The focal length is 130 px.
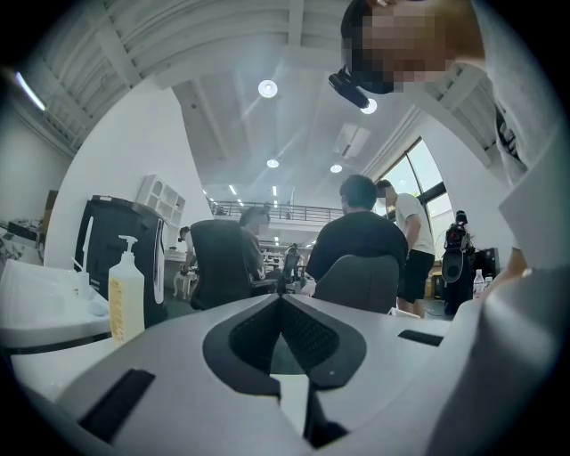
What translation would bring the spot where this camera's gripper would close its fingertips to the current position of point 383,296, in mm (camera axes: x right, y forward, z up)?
(432, 359, -245)

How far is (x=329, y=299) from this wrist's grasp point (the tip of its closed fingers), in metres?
0.548

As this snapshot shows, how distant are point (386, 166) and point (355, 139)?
60.95 inches

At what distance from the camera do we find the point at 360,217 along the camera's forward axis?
1.987 ft

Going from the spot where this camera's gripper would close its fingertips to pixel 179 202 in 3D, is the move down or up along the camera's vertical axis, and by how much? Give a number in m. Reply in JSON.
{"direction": "up", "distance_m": 0.588}

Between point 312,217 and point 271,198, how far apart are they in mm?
2518

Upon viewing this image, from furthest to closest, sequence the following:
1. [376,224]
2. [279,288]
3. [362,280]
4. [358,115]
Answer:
[358,115] > [279,288] > [376,224] > [362,280]

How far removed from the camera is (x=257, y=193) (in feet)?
23.367

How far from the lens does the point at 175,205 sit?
2.171 metres

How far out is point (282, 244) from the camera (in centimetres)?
673.3

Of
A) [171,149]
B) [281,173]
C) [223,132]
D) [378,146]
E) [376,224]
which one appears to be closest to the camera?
[376,224]

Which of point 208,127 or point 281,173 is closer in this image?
point 208,127

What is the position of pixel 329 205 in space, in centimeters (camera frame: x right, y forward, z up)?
(244.0, 682.7, 121.6)

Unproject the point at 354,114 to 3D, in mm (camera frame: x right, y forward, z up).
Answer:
(2271, 3215, 3647)

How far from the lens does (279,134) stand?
450.2cm

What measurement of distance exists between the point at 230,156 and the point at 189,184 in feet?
11.636

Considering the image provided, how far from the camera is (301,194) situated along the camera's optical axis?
684.6 centimetres

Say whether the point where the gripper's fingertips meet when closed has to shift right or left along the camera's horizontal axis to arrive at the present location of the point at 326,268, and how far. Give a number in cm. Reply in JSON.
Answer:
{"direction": "right", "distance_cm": 19.9}

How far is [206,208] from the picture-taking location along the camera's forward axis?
147.16 inches

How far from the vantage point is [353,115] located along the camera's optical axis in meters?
3.257

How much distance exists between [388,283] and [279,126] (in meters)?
5.539

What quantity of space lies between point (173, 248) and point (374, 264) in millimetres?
2883

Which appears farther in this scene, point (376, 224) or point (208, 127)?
point (208, 127)

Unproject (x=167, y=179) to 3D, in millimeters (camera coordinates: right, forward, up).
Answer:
(-2125, 1943, 902)

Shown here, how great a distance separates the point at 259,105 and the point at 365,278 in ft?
17.974

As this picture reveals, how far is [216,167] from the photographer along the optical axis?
235.02 inches

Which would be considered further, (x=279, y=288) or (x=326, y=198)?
(x=326, y=198)
